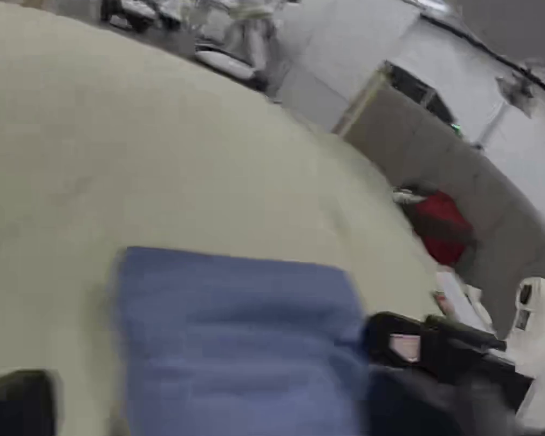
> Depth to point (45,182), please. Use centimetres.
21.4 cm
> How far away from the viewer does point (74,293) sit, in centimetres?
16.6 cm
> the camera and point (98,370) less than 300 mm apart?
yes
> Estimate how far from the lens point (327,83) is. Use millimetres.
2950 mm
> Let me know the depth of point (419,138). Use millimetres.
1116 mm
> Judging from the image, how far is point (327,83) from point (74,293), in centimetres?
320.7 cm
